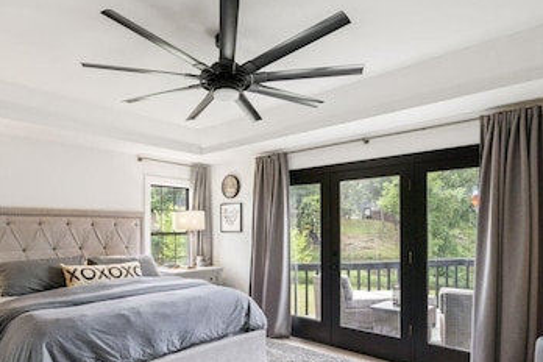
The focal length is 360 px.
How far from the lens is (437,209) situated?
12.0 feet

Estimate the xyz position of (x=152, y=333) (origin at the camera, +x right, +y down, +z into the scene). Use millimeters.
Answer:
(-862, 1100, 2438)

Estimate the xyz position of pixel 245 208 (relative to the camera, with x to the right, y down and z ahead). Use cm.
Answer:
(-39, 43, 515)

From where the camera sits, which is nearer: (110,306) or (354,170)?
(110,306)

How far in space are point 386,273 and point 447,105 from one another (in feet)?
5.89

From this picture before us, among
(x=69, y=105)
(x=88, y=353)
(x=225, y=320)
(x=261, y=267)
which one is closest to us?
(x=88, y=353)

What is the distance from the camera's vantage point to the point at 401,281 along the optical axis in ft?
12.3

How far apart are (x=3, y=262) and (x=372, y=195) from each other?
382 centimetres

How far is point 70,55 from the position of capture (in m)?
2.82

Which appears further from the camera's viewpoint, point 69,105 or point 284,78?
point 69,105

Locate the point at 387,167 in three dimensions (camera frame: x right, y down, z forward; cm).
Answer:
(121, -10, 399)

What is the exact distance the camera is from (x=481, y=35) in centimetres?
282

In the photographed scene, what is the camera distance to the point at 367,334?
3.96m

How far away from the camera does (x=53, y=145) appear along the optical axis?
13.5 ft

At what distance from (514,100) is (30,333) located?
382 centimetres

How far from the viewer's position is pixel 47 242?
382cm

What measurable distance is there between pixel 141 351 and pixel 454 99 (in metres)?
3.02

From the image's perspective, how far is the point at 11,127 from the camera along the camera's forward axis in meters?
3.49

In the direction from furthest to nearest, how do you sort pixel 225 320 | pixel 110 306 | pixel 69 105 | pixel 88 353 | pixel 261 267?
pixel 261 267
pixel 69 105
pixel 225 320
pixel 110 306
pixel 88 353

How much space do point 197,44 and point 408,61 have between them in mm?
1717

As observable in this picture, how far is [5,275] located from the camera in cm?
308

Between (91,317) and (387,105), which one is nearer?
(91,317)

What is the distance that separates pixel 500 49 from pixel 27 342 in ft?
12.1
